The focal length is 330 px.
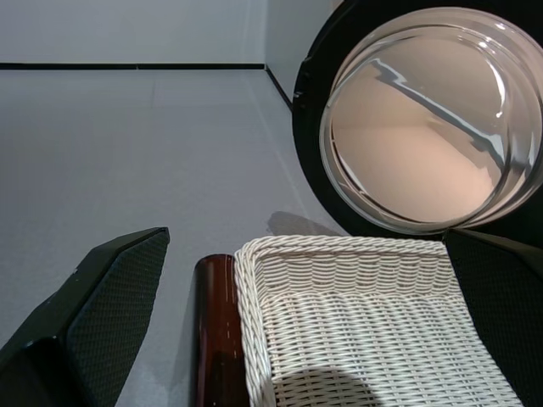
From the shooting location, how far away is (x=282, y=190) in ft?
3.465

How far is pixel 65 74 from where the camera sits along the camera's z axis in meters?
1.568

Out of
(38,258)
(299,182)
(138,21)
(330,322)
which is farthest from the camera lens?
(138,21)

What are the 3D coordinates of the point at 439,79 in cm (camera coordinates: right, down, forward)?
(19.3, -14.9, 38.1)

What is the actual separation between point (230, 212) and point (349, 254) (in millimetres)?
646

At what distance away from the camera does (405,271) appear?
14.35 inches

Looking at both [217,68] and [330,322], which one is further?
[217,68]

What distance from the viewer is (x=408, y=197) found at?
1.547 feet

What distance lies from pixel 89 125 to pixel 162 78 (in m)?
0.560

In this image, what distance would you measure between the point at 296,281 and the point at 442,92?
0.905ft

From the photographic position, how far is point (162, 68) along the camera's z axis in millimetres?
1778

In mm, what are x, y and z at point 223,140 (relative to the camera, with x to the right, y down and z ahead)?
(-180, -254, 1248)

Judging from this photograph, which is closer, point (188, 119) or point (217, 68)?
point (188, 119)

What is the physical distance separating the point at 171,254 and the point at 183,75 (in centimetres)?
121.1

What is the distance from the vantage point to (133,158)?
1.102m

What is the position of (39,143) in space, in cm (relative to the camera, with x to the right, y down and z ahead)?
(-78.5, -21.8, 110.7)

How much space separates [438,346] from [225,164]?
0.909m

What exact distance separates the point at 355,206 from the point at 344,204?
3.9 cm

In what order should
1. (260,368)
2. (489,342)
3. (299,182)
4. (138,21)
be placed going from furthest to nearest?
(138,21) → (299,182) → (260,368) → (489,342)

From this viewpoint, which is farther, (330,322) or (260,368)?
(330,322)

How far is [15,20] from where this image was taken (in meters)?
1.506

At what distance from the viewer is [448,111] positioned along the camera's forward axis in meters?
0.390

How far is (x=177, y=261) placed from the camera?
79.5 centimetres
